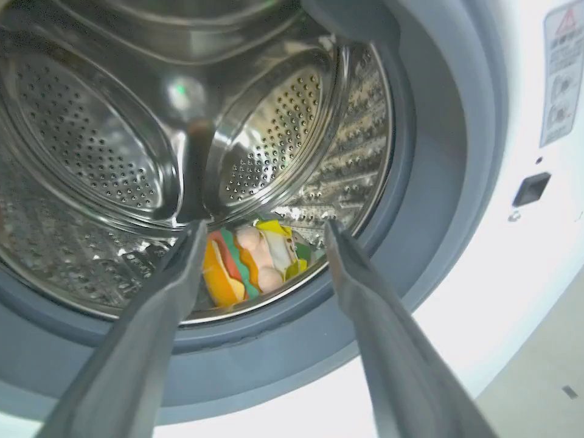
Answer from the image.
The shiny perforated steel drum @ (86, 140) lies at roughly 41.8 centimetres from the camera.
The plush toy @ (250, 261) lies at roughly 42.0 centimetres from the camera.
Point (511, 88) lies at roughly 15.6 centimetres from the camera.
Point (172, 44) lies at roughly 39.1 centimetres from the camera.
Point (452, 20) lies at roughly 12.0 centimetres from the camera.
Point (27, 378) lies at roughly 16.6 centimetres from the camera.
